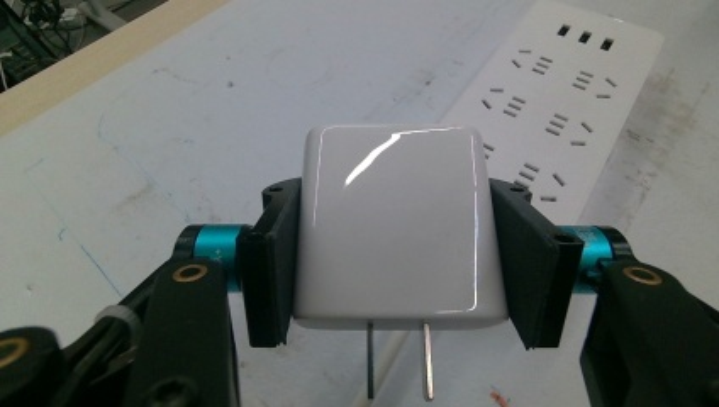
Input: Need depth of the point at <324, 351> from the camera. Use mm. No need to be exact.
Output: 179 millimetres
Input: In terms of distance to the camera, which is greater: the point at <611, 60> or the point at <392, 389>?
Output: The point at <611, 60>
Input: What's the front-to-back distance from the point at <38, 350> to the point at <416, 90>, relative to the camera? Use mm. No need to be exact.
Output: 211 millimetres
